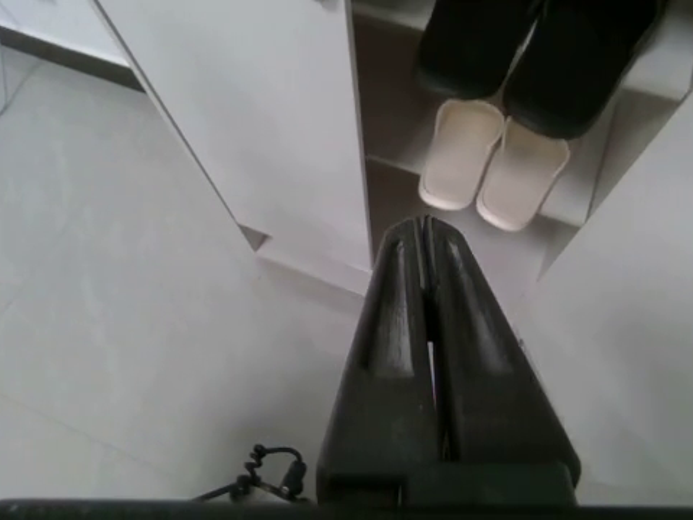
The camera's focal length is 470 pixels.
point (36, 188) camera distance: 1.167 meters
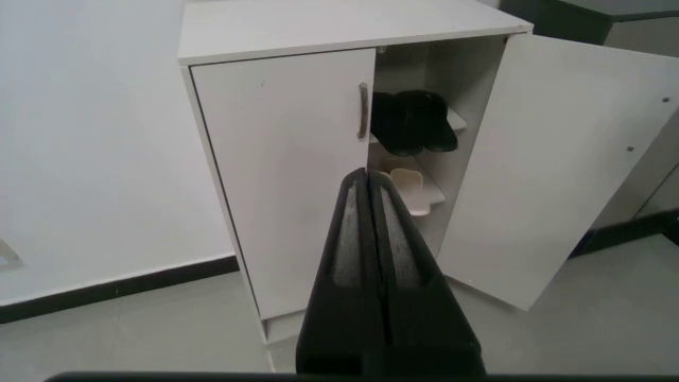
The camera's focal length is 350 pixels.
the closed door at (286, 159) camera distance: 0.535 meters
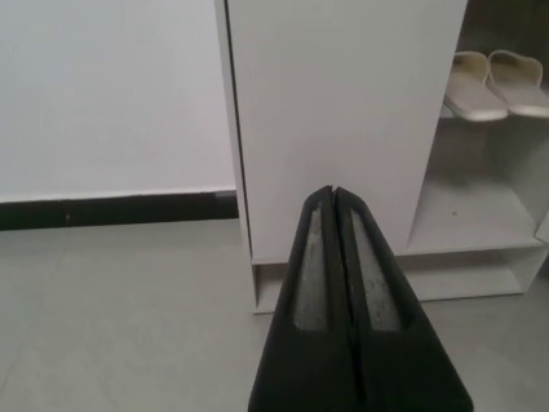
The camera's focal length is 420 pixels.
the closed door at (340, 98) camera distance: 0.482 meters
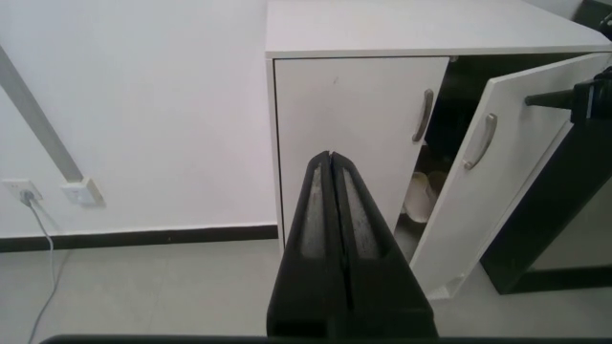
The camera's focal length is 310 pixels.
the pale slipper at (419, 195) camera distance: 0.783 meters
